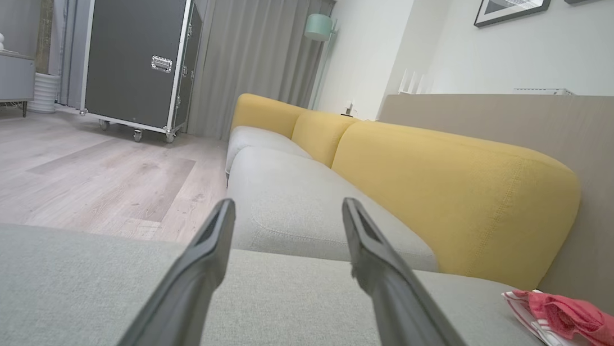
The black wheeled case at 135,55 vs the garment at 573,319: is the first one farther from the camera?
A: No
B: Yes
B
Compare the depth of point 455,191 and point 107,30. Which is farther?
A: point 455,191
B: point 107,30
B
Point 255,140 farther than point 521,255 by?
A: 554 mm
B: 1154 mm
B
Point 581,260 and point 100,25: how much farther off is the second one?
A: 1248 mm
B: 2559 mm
A
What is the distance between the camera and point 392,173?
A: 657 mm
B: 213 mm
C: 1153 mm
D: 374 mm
C
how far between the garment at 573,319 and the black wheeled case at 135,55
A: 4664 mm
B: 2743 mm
B
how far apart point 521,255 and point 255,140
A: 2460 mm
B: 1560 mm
B
